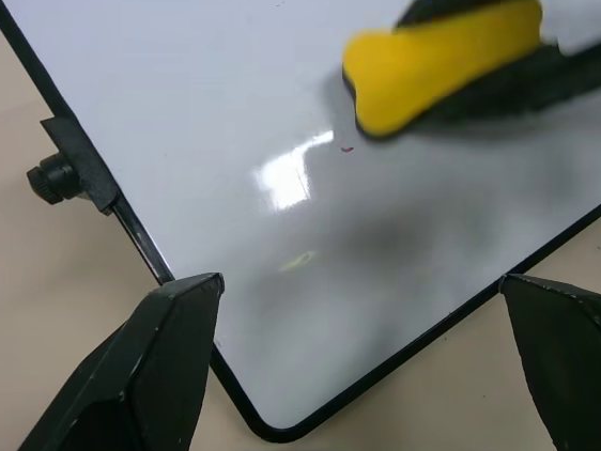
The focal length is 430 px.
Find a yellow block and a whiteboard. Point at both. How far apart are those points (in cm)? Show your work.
Yellow block: pixel (401, 71), depth ≈ 14.2 cm
Whiteboard: pixel (347, 242), depth ≈ 14.4 cm
Difference in the image plane ≈ 6.0 cm
Depth difference = 14.4 - 14.2 = 0.2 cm
Distance = √(difference in the image plane² + depth difference²) = √(6.0² + 0.2²) = 6.0 cm
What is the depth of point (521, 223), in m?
0.159
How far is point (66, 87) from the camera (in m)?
0.128
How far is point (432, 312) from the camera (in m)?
0.148
